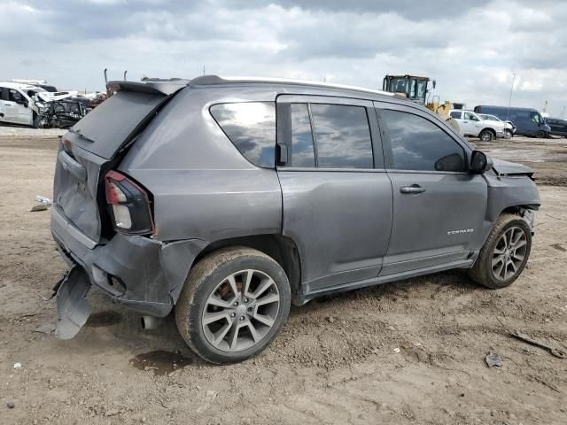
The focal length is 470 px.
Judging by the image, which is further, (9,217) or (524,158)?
(524,158)

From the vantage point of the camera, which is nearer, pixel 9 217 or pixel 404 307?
pixel 404 307

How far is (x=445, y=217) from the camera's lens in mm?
3895

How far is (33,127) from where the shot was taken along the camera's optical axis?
72.9ft

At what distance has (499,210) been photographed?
14.2 ft

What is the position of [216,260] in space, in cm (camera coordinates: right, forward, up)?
(-41, 290, -30)

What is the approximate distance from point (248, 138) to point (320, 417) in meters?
1.73

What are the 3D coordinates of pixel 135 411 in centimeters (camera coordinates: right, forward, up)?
(-83, 262, -111)

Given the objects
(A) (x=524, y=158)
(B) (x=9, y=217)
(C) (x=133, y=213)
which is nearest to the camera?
(C) (x=133, y=213)

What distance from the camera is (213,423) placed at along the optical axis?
2564mm

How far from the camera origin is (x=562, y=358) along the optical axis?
3.41 m

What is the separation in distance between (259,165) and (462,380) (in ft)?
6.35

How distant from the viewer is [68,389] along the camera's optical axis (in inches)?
109

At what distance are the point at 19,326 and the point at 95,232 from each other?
1.18m

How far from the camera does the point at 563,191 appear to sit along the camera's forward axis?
34.8ft

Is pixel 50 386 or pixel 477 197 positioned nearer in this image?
pixel 50 386

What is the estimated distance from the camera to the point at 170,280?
2.78 m

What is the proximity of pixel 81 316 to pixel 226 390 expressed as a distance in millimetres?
1040

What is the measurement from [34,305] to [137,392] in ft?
5.06

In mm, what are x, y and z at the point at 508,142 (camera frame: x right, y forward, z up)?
(13223, 27688, 4095)

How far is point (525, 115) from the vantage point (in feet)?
114

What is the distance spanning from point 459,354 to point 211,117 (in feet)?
7.91

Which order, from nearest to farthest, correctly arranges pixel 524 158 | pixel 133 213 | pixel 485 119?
pixel 133 213, pixel 524 158, pixel 485 119
